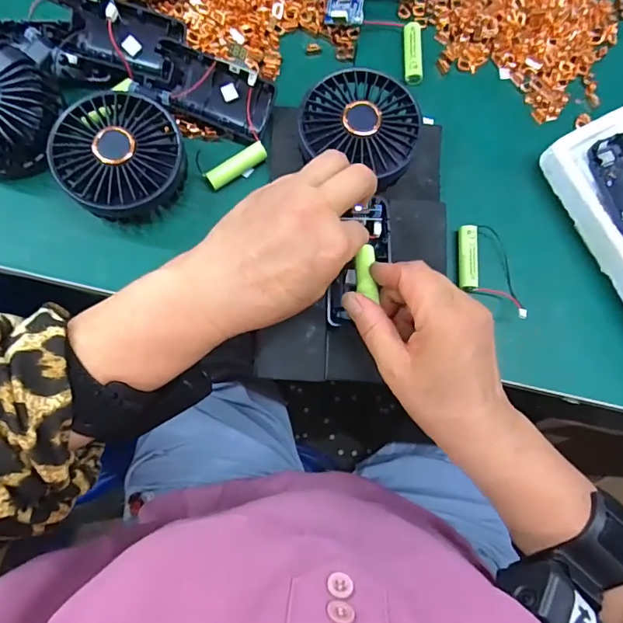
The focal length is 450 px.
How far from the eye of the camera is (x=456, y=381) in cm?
24.2

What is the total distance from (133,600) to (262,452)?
0.325 metres

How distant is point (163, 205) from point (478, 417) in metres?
0.261

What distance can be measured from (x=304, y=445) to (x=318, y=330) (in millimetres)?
793

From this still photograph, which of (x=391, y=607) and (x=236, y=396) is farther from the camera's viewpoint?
(x=236, y=396)

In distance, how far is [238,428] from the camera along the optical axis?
501mm

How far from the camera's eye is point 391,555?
244mm

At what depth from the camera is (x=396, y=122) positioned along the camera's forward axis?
1.021ft

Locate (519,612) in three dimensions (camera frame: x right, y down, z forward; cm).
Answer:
(9.7, 14.0, 20.8)

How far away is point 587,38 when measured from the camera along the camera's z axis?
0.393 m

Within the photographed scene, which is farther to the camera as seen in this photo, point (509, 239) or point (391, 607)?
point (509, 239)

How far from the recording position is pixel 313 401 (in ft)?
3.369

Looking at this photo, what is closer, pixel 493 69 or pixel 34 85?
pixel 34 85

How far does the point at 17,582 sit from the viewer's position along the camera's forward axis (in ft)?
0.688

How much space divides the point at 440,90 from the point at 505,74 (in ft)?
0.201

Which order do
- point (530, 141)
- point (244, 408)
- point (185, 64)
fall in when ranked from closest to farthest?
point (185, 64)
point (530, 141)
point (244, 408)

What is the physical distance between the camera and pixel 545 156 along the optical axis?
1.184 ft

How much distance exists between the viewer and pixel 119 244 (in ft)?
1.093

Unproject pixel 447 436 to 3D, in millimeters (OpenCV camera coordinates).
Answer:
(79, 72, 257)

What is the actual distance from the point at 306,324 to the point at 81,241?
0.180m

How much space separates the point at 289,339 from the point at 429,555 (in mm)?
153

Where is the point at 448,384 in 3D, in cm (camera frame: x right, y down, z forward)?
(7.5, 4.0, 24.3)

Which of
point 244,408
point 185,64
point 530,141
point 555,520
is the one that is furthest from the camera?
point 244,408
